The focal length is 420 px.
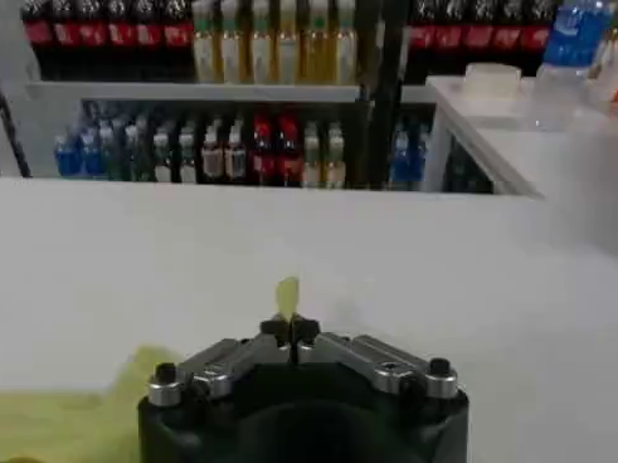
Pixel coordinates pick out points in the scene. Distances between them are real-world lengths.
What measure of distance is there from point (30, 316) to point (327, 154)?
0.996 meters

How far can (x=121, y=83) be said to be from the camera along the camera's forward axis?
1054mm

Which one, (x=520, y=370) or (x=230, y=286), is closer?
(x=520, y=370)

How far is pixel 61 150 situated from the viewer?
3.811 ft

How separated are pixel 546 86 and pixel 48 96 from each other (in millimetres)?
1161

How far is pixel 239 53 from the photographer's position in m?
1.064

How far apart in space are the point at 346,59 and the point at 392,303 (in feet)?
2.990

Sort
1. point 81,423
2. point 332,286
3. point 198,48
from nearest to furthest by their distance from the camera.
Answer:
point 81,423, point 332,286, point 198,48

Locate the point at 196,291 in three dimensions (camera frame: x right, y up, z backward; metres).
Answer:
(-0.084, -0.045, -0.306)

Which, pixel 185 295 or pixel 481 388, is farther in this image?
pixel 185 295

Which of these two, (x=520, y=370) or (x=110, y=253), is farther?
(x=110, y=253)

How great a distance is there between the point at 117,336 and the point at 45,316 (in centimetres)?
6.0

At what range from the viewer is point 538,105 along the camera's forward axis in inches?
25.95

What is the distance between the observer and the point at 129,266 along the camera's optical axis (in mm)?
327

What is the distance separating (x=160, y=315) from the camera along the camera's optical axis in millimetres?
283

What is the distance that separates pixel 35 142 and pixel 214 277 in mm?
1173

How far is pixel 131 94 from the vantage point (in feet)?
3.541

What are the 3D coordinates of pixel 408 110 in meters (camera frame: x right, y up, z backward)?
(0.289, 0.354, -1.247)

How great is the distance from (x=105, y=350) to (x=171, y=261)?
98 millimetres

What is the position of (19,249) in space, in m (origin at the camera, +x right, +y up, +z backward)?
(-0.249, -0.016, -0.339)

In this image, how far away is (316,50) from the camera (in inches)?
42.10

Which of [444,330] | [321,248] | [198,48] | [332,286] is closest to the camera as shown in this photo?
[444,330]

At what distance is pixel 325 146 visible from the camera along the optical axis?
3.975ft
